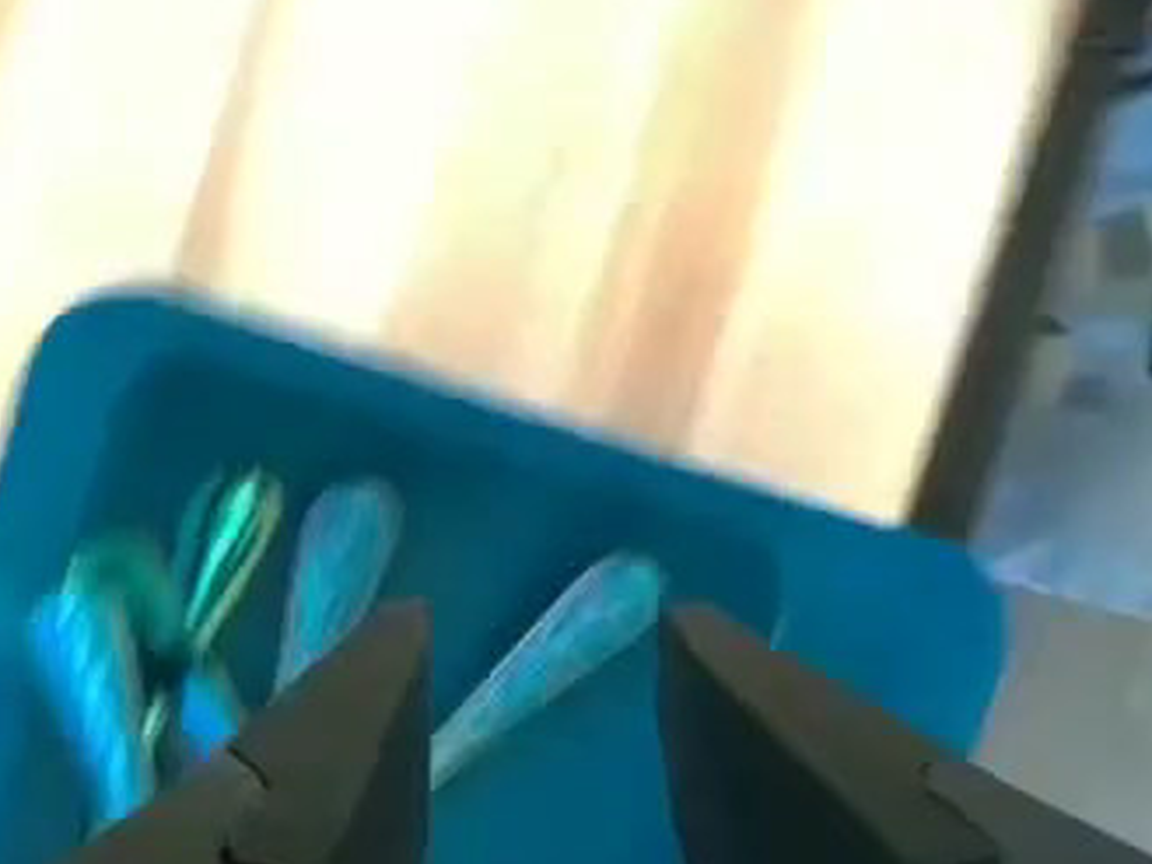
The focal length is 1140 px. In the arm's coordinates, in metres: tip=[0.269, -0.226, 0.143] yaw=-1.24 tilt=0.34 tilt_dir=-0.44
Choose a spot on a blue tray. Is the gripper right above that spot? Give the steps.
Blue tray: pixel (173, 390)
Going straight down, the gripper lands at: (336, 468)
Gap right in the picture ~ -0.035 m
Gap up in the picture ~ 0.017 m
Picture right, in the arm's axes = (cos(yaw), sin(yaw)) = (cos(-1.24), sin(-1.24)) = (0.325, -0.946)
Picture up, in the arm's axes = (-sin(yaw), cos(yaw)) = (0.946, 0.325)
Move = gap right * picture right + gap up * picture up = -0.035 * (0.325, -0.946) + 0.017 * (0.946, 0.325) = (0.005, 0.039) m
Goal = tip + move = (0.269, -0.226) + (0.005, 0.039) = (0.274, -0.187) m
Distance to move = sqrt(0.005**2 + 0.039**2) = 0.039 m
Lined up (within 0.02 m)? 0.039 >= 0.02, so no
